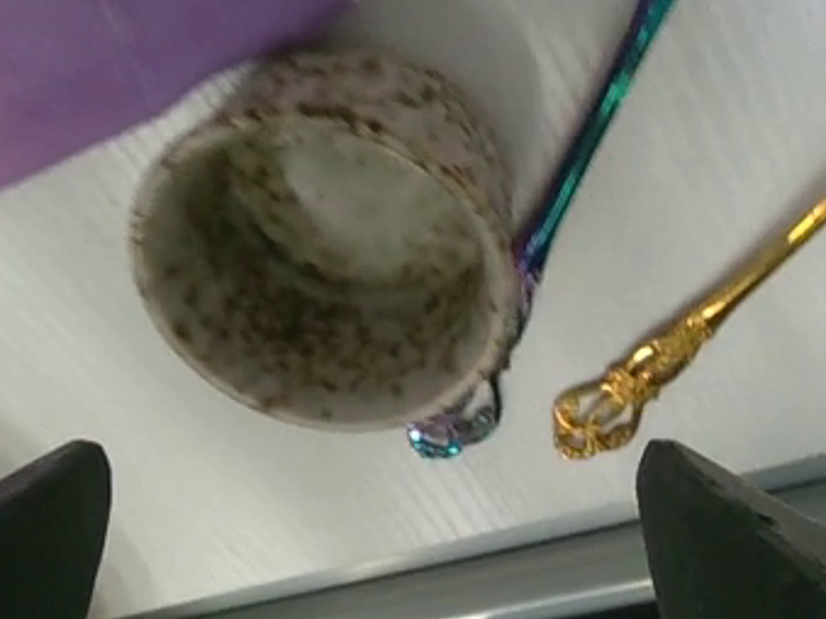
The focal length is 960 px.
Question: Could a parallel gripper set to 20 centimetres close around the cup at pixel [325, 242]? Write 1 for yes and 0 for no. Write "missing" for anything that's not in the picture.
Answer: 1

